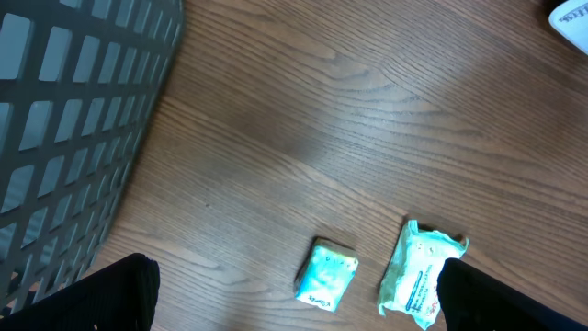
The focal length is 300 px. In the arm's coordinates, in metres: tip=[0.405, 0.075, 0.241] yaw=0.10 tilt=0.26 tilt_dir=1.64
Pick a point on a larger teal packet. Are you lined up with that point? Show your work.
Larger teal packet: at (418, 275)
Where the gripper would land: (293, 153)
Error right in the image ≈ 0.144 m
Error up in the image ≈ -0.135 m
Image right, in the arm's axes = (cos(yaw), sin(yaw)) = (cos(0.10), sin(0.10)) = (0.995, 0.100)
Image up, in the arm's axes = (-sin(yaw), cos(yaw)) = (-0.100, 0.995)
Move = error right × image right + error up × image up = 0.144 × (0.995, 0.100) + (-0.135) × (-0.100, 0.995) = (0.157, -0.120) m
Target = tip + move = (0.405, 0.075) + (0.157, -0.120) = (0.562, -0.045) m
Distance to move = √(0.157² + (-0.120)²) = 0.198 m
Lined up (within 0.02 m)? 0.198 ≥ 0.02, so no
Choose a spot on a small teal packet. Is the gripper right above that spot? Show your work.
Small teal packet: at (327, 274)
Where the gripper would land: (293, 153)
Error right in the image ≈ 0.040 m
Error up in the image ≈ -0.135 m
Image right, in the arm's axes = (cos(yaw), sin(yaw)) = (cos(0.10), sin(0.10)) = (0.995, 0.100)
Image up, in the arm's axes = (-sin(yaw), cos(yaw)) = (-0.100, 0.995)
Move = error right × image right + error up × image up = 0.040 × (0.995, 0.100) + (-0.135) × (-0.100, 0.995) = (0.053, -0.130) m
Target = tip + move = (0.405, 0.075) + (0.053, -0.130) = (0.458, -0.055) m
Distance to move = √(0.053² + (-0.130)²) = 0.140 m
Lined up (within 0.02 m)? 0.140 ≥ 0.02, so no
